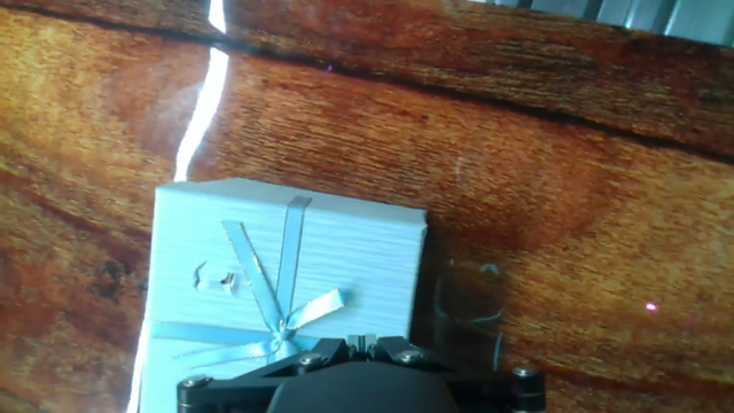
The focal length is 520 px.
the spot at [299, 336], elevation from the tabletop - 9 cm.
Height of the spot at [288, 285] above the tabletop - 9 cm.
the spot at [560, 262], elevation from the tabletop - 0 cm.
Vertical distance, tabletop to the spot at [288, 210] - 9 cm.
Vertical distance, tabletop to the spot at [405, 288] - 7 cm.
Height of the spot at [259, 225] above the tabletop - 9 cm.
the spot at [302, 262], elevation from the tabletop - 9 cm.
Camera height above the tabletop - 35 cm.
